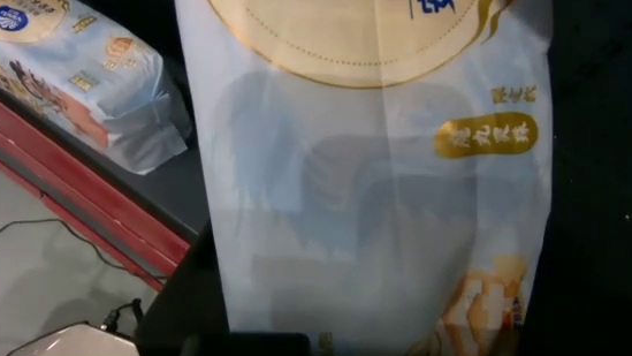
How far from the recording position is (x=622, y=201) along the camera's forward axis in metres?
0.356

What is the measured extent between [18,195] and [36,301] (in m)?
0.328

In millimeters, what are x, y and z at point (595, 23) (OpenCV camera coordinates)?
(216, -120, 283)

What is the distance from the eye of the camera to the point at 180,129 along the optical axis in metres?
0.352

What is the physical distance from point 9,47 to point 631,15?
458mm

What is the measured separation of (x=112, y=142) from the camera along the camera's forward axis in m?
0.296

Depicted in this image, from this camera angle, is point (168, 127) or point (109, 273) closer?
point (168, 127)

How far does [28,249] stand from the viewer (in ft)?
3.699

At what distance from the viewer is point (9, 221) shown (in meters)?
1.149

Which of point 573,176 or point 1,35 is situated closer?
point 1,35

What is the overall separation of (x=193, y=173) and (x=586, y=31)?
0.350 meters

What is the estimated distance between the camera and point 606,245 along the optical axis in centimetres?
38.1

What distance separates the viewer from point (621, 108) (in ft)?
1.019

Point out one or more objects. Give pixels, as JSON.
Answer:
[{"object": "cartoon pack", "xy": [367, 171]}]

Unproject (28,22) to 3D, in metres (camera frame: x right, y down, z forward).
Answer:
(-0.215, -0.116, 0.287)

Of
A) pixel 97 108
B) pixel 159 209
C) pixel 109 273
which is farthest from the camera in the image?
pixel 109 273

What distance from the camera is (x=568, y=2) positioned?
0.285 m

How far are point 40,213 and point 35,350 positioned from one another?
1.464ft
